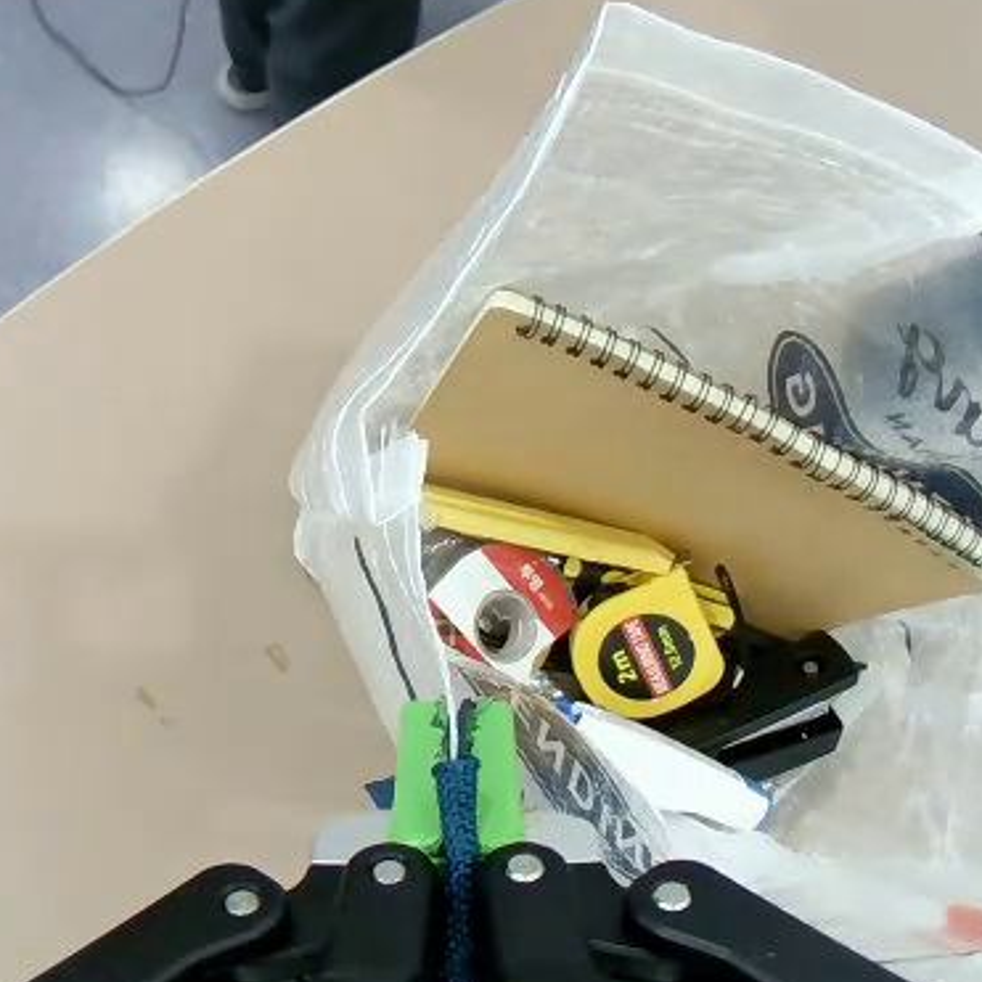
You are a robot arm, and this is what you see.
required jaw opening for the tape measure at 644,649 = 5 cm
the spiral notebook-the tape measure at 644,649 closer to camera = the spiral notebook
